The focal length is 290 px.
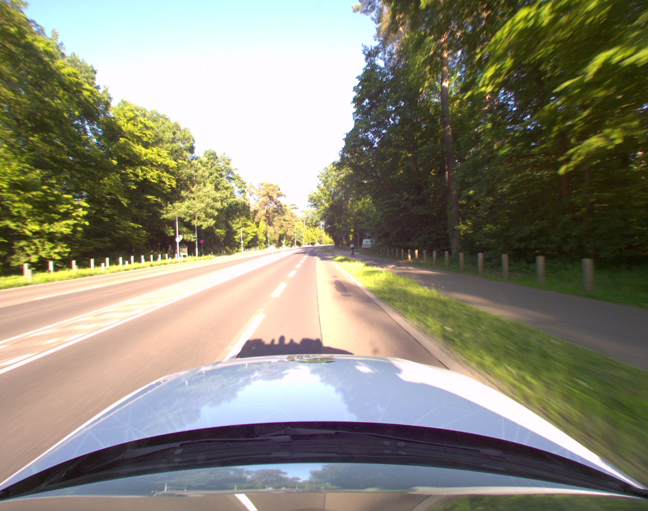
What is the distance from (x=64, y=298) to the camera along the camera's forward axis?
28.2ft

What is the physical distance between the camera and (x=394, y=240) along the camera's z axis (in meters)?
34.6

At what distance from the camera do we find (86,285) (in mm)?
11431

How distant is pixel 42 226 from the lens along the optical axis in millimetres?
17307

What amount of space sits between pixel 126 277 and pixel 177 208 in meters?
20.6

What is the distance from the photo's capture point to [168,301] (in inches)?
312

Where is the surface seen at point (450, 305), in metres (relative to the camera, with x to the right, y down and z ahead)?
(2.88, 1.12, 7.00)

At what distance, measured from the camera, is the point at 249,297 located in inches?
335

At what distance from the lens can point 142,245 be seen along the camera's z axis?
34169 mm

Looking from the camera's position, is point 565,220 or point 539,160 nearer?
point 565,220

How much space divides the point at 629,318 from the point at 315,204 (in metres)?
74.4

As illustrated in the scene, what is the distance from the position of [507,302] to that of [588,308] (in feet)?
4.53

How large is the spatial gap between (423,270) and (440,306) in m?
9.06

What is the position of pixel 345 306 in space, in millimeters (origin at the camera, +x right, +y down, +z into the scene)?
(509, 1224, 7314)

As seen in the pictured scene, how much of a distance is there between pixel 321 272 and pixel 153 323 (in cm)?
1092

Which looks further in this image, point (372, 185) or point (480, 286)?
point (372, 185)

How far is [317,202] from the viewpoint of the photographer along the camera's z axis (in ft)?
254

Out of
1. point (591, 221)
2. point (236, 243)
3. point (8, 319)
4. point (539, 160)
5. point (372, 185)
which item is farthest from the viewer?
point (236, 243)

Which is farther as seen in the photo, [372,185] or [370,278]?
[372,185]

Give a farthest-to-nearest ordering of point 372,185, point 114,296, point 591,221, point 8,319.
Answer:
1. point 372,185
2. point 591,221
3. point 114,296
4. point 8,319

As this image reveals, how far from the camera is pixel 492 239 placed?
46.9 ft

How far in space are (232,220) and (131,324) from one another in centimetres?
6466

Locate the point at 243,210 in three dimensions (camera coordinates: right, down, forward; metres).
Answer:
(-19.92, -10.96, 70.15)
